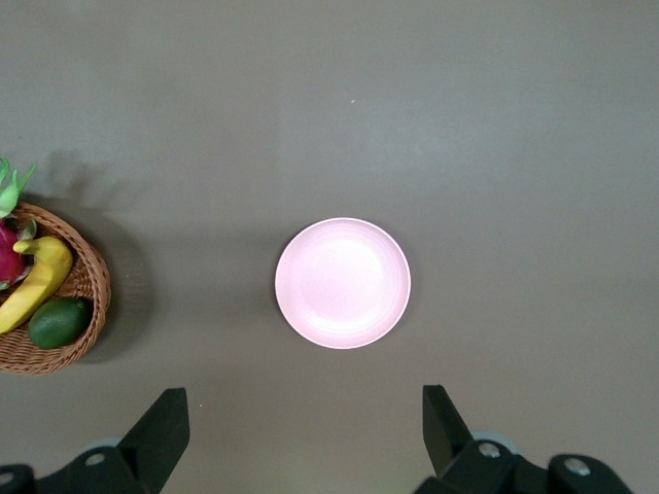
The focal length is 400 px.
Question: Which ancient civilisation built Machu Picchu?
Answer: The Inca

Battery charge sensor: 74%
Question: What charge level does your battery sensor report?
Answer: The battery sensor reports a charge of 74%.

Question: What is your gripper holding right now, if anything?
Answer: Nothing

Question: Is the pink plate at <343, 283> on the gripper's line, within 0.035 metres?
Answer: no

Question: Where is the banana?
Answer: The banana is in the wicker basket, with the other fruit.

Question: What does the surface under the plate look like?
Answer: A plain, smooth grey surface

